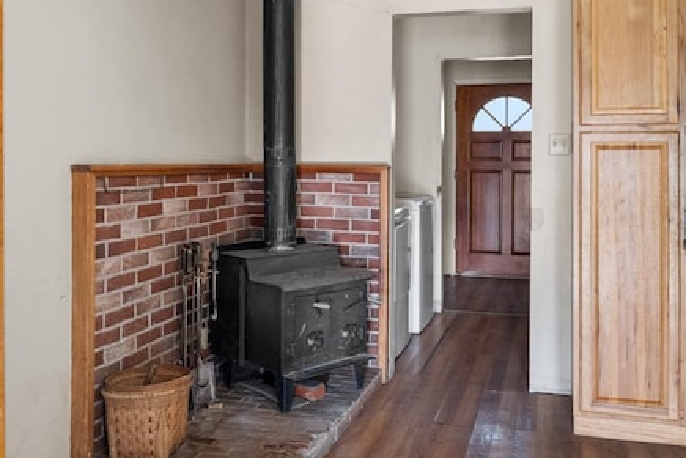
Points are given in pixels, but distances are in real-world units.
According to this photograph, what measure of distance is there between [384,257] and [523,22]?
93.9 inches

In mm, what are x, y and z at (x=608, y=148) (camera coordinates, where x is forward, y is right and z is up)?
(3081, 1161, 351)

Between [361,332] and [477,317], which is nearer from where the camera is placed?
[361,332]

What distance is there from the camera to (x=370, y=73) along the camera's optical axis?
12.9 ft

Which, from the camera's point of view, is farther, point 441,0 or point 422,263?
point 422,263

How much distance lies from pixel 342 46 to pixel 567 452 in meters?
2.39

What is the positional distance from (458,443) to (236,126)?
209 cm

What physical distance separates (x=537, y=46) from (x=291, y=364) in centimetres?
202

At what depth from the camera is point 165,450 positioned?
270 cm

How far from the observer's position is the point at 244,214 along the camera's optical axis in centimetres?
401

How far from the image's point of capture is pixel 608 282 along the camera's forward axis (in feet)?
10.2

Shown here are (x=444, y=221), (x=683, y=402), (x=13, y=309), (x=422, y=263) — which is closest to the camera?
(x=13, y=309)

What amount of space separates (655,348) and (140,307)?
86.7 inches

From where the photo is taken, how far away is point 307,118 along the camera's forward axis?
4.04m

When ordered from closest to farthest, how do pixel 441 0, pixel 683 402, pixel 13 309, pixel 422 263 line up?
1. pixel 13 309
2. pixel 683 402
3. pixel 441 0
4. pixel 422 263

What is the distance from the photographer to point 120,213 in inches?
111

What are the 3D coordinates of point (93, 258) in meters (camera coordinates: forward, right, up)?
(2.63, -0.91, -0.11)

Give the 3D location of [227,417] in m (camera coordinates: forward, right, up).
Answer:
(3.15, -0.51, -0.83)

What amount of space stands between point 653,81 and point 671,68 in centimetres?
8

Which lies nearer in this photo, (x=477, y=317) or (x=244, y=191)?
(x=244, y=191)

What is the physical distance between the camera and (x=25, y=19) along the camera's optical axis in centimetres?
239

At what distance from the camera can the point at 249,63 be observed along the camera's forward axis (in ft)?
13.5

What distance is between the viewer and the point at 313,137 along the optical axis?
4.04 meters
